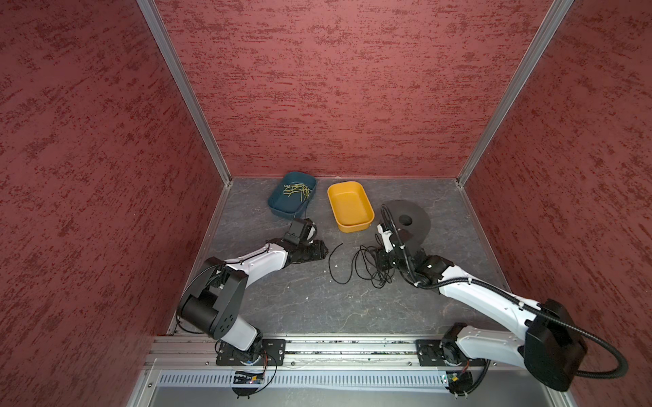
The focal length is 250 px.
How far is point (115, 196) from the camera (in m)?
0.635
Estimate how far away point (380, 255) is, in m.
0.743
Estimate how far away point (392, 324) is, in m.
0.818
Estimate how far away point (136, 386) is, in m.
0.715
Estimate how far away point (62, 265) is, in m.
0.514
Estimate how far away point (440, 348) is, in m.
0.754
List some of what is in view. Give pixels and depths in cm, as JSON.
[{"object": "white vented cable duct", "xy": [276, 381], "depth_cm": 72.0}]
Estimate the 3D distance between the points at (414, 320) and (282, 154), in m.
0.873
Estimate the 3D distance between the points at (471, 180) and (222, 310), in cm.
120.1
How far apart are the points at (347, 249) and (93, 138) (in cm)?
81.7
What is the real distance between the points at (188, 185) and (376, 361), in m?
0.909
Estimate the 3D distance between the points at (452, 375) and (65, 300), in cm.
100.4
